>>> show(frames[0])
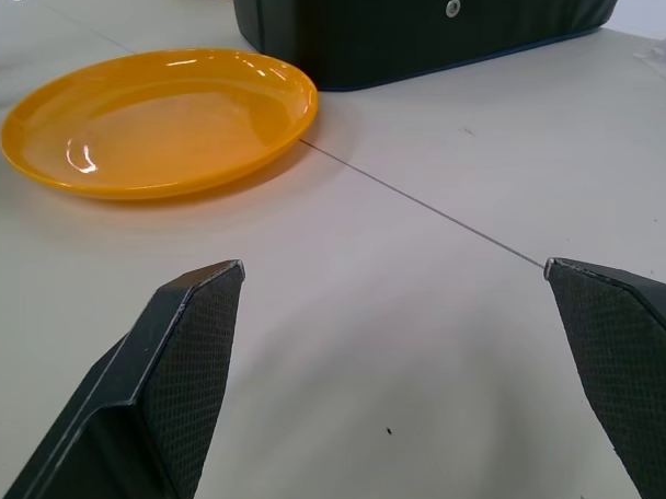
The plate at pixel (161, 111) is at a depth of 32.0 cm.
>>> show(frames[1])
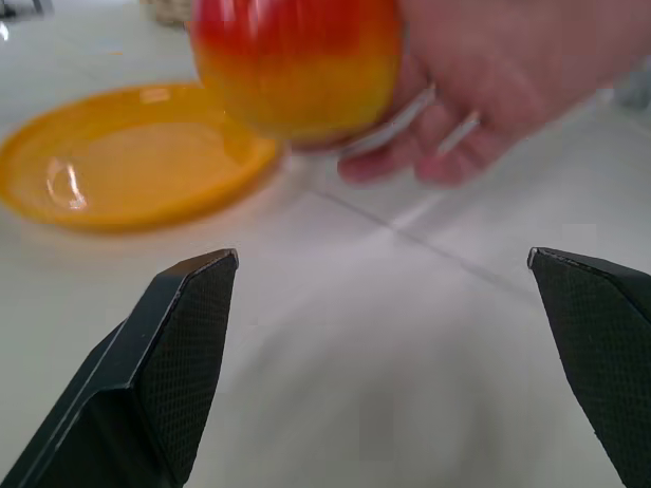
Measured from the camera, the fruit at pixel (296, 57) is 11.7 cm away.
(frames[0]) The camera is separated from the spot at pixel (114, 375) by 6.0 cm.
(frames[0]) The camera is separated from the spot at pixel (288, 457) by 13.6 cm.
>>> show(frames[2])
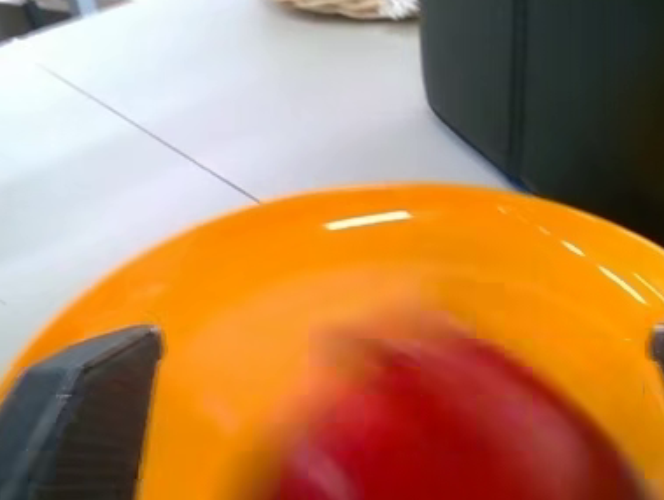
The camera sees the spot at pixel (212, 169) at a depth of 32.9 cm.
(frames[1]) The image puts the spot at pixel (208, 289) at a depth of 8.3 cm.
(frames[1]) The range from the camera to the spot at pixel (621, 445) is 7.2 cm.
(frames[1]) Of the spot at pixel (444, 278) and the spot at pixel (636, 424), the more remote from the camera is the spot at pixel (444, 278).
